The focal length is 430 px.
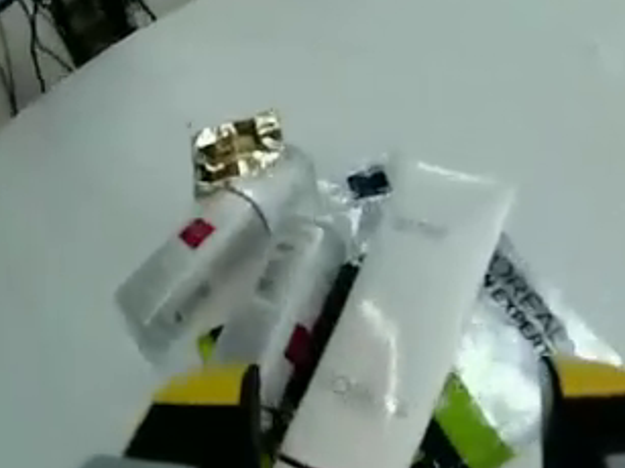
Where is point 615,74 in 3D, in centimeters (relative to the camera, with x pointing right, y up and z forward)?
(23.6, 12.2, 25.5)

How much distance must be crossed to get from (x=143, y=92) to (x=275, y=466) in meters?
0.33

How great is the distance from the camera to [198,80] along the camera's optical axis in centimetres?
34.0

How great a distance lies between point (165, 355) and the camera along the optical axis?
0.653 feet

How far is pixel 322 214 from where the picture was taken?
0.756ft

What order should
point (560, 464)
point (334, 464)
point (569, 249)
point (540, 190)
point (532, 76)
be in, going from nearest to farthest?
1. point (560, 464)
2. point (334, 464)
3. point (569, 249)
4. point (540, 190)
5. point (532, 76)

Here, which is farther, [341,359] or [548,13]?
[548,13]

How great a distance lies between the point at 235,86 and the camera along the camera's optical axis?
0.32 metres

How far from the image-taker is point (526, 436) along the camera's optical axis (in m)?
0.14

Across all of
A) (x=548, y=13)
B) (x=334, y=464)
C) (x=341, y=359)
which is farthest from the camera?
(x=548, y=13)

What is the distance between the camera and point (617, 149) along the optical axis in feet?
0.70

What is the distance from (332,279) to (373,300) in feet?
0.09

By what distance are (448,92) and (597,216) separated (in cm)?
13.6

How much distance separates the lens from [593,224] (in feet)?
0.62

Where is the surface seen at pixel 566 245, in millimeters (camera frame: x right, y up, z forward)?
(127, -9, 188)

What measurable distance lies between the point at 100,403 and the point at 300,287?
127 mm

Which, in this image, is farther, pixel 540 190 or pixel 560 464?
pixel 540 190

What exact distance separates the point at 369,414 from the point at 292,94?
0.772ft

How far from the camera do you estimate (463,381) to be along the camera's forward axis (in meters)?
0.16

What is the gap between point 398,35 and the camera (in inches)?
13.01

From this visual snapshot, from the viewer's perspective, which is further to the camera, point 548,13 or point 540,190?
point 548,13

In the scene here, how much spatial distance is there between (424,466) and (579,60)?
315 millimetres

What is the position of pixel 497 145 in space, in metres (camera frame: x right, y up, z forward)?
(0.111, 0.052, 0.235)
